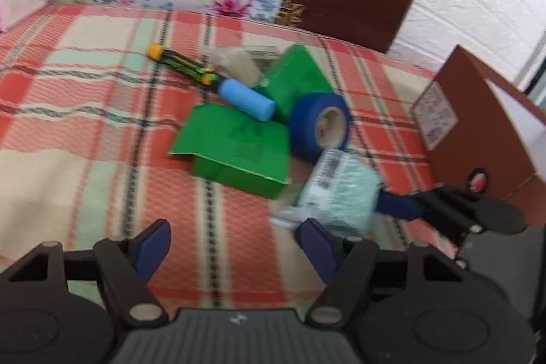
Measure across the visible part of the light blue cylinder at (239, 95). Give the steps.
Actual size: about 4.8 cm
Edges: (219, 84), (273, 114)
Apparent size = sqrt((273 - 219)^2 + (114 - 84)^2) = 62 px
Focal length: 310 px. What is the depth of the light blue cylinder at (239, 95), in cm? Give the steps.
Distance = focal length * actual size / apparent size = 310 * 4.8 / 62 = 24.0 cm
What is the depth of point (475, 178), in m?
0.209
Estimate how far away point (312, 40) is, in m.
0.385
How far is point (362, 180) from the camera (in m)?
0.202
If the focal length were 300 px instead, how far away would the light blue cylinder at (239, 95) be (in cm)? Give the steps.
Distance = focal length * actual size / apparent size = 300 * 4.8 / 62 = 23.2 cm
